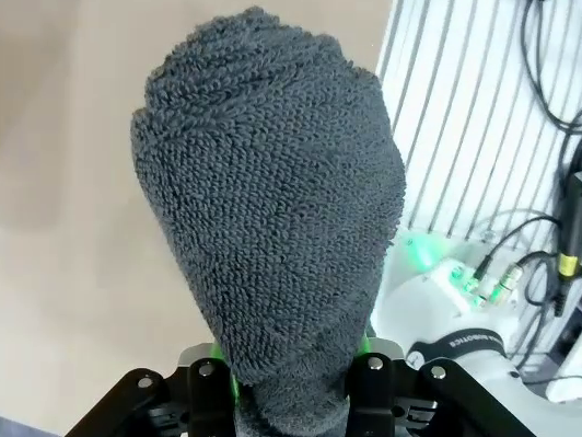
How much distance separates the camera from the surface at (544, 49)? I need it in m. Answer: About 0.402 meters
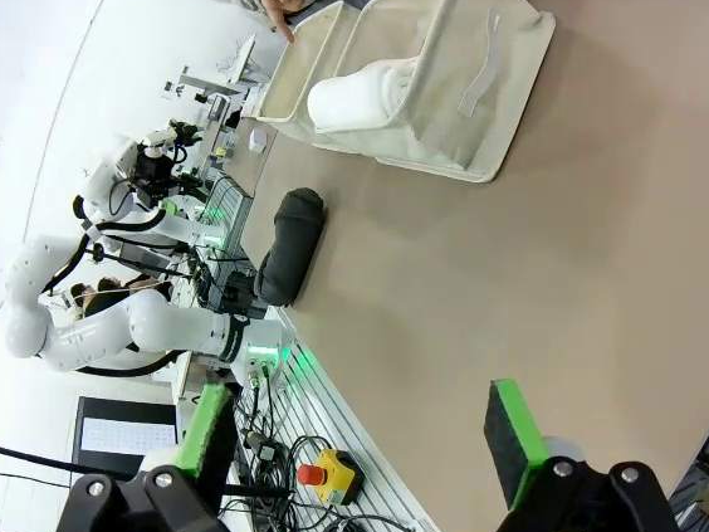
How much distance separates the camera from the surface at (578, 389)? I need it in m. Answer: About 0.316 meters
